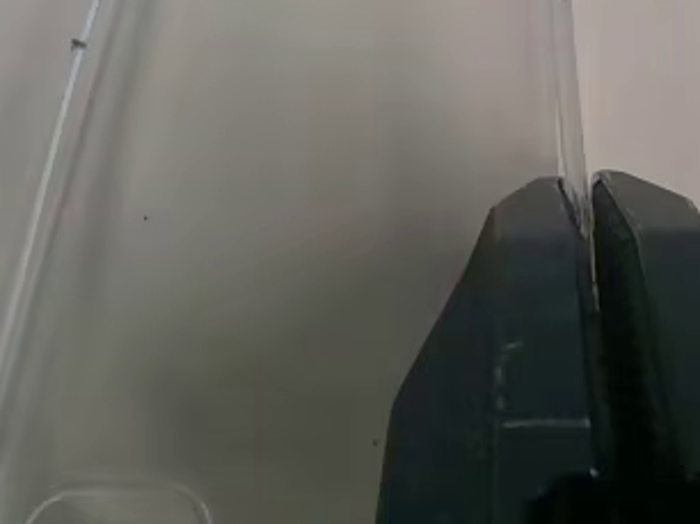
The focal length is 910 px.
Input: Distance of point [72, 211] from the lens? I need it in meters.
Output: 0.118
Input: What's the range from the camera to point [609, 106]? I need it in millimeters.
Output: 112
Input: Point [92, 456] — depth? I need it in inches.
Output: 3.9
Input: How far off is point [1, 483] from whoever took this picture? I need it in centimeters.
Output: 9.9
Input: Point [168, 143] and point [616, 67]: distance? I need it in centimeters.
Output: 5.9
